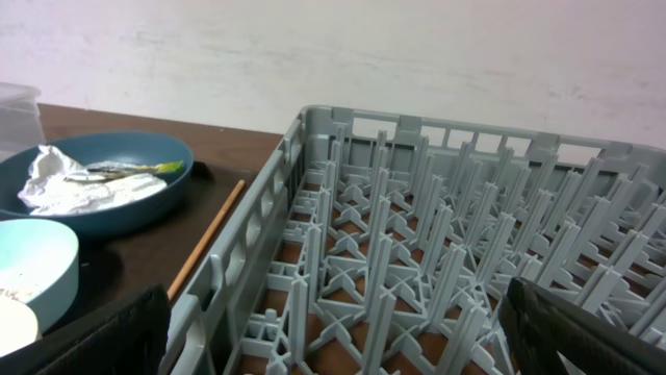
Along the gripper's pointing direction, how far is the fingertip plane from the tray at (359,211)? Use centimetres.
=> 28.8 cm
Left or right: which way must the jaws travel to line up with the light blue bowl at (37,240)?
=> left
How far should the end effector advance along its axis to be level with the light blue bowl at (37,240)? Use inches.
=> 6.7 in
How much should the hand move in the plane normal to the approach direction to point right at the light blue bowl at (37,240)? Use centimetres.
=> left: 25.5 cm and down: 9.2 cm
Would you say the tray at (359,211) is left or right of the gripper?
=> right
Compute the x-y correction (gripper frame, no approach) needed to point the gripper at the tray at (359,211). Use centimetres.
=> right: 3.4 cm and down: 12.8 cm
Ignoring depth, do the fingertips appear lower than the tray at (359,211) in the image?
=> yes
